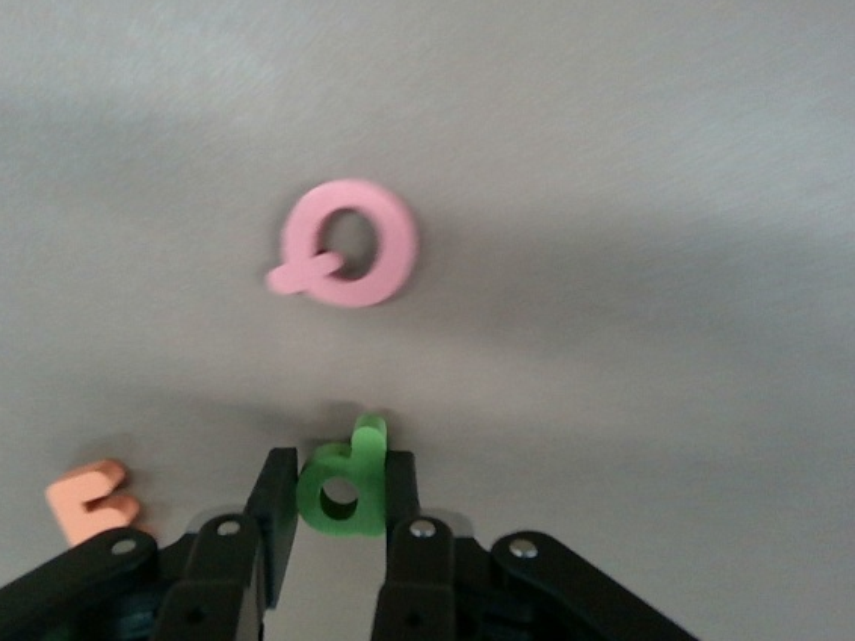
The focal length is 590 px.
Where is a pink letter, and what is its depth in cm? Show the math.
Location: (308, 269)
Edges: (283, 229), (416, 256)
Apparent size = sqrt((416 - 283)^2 + (256 - 229)^2) = 136 px
Physical size ≈ 3.4 cm
Distance = focal length * physical size / apparent size = 590 * 3.4 / 136 = 14.8 cm
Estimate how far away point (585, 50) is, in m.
0.142
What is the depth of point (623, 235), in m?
0.150
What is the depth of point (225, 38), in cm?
14.7
